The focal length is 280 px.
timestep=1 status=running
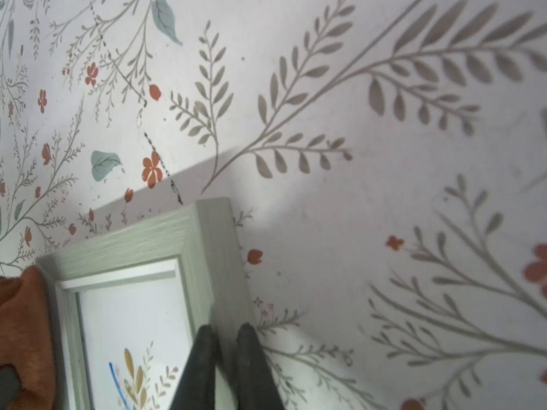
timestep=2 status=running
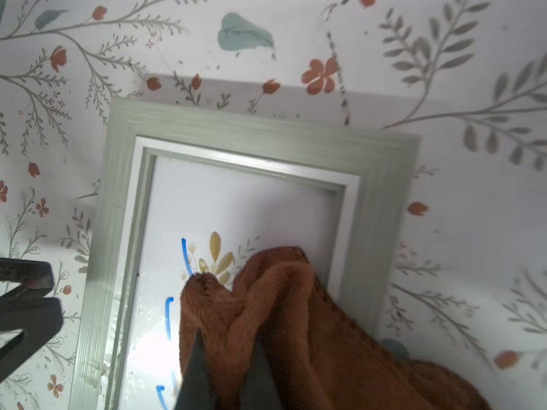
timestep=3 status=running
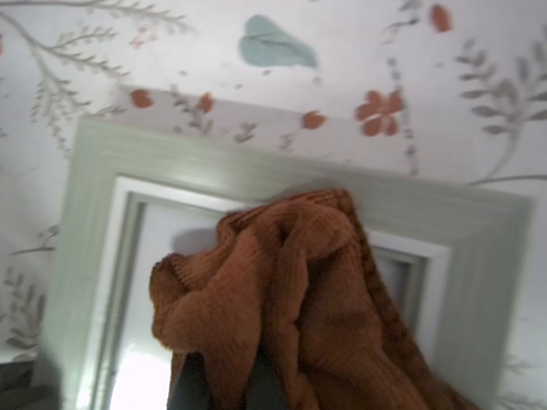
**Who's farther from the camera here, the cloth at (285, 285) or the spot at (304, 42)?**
The spot at (304, 42) is the farther one.

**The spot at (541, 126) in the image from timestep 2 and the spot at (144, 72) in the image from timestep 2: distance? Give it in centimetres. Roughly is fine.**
19 centimeters

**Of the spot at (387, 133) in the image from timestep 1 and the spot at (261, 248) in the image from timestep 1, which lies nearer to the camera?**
Should be the spot at (387, 133) in the image from timestep 1.

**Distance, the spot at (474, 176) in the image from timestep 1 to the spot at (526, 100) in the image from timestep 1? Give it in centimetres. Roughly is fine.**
Close to 2 centimeters.

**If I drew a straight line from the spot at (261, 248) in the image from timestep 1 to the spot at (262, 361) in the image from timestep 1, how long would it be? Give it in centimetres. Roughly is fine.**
It comes to 4 centimeters.

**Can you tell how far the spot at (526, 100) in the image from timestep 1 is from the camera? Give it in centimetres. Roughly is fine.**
I'd say 8 centimeters.

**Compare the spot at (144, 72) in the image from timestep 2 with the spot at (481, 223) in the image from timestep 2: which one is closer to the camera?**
The spot at (481, 223) in the image from timestep 2, I think.

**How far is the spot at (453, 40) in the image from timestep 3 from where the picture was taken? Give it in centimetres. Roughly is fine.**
Looks like 11 centimeters.

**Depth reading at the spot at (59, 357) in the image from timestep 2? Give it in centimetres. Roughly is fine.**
Close to 18 centimeters.

